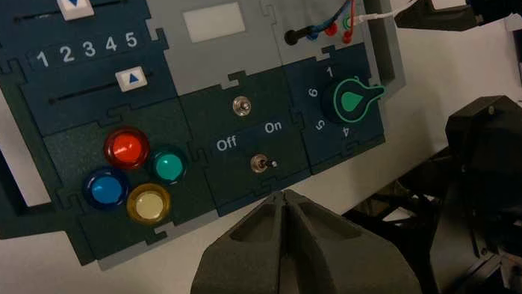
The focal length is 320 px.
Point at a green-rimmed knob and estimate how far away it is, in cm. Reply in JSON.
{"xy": [350, 98], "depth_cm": 30.5}
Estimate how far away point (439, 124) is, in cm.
51.2
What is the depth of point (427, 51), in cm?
49.0
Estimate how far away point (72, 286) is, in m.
0.313
